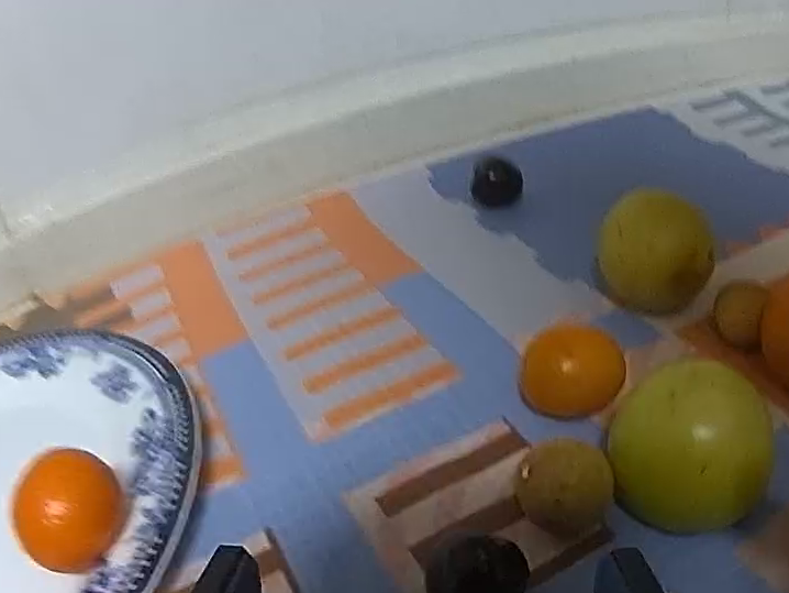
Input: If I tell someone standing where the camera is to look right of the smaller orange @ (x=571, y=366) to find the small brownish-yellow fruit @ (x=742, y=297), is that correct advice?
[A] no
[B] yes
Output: [B] yes
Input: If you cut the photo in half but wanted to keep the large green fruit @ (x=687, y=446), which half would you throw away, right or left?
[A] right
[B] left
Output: [B] left
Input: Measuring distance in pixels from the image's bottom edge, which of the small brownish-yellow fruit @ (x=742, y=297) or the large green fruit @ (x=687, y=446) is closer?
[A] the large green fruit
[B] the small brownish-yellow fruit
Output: [A] the large green fruit
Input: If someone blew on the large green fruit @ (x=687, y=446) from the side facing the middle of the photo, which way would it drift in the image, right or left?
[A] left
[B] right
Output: [B] right
